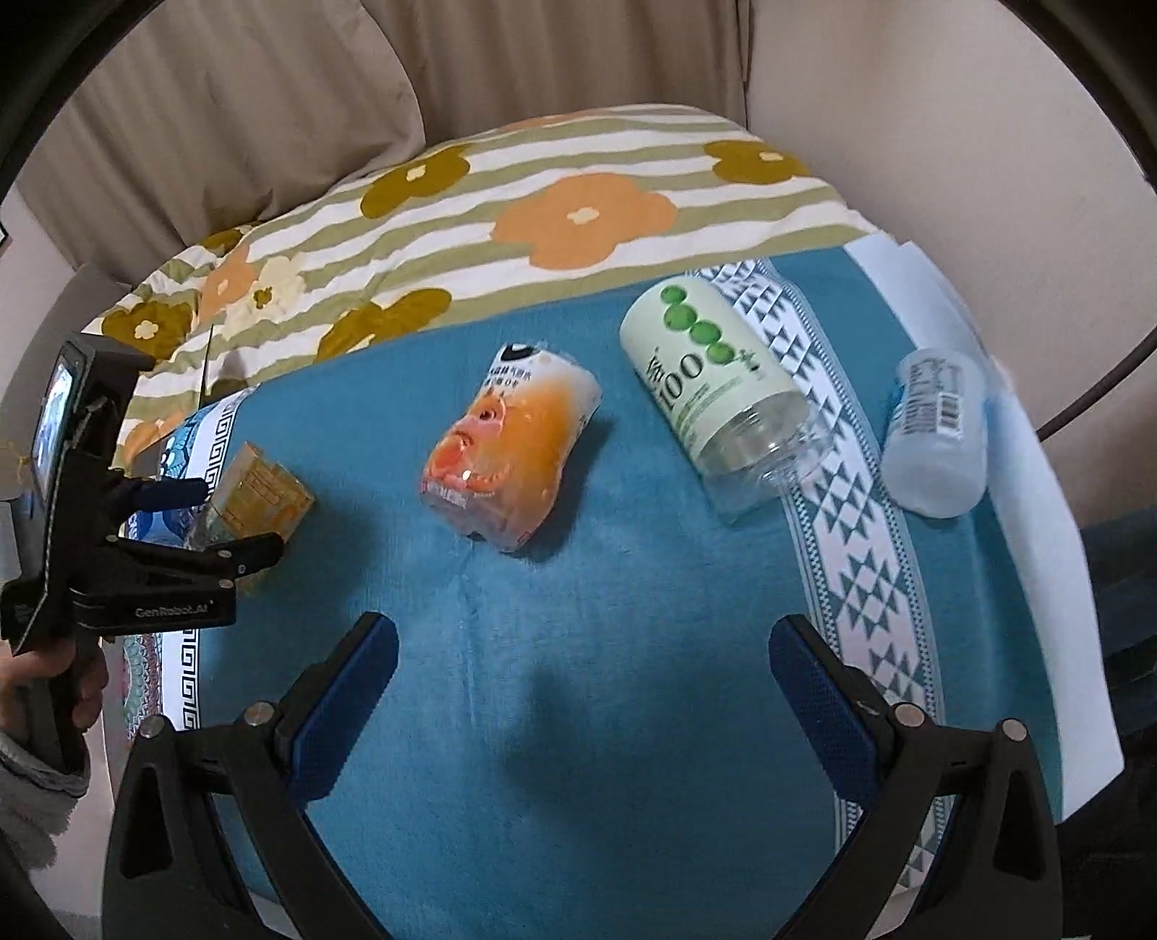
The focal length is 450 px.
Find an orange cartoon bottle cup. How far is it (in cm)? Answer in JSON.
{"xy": [492, 474], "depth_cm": 17.0}
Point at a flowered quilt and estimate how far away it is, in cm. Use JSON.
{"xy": [556, 207], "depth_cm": 61.0}
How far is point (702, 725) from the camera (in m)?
0.170
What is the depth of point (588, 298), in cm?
28.2
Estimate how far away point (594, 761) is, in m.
0.170
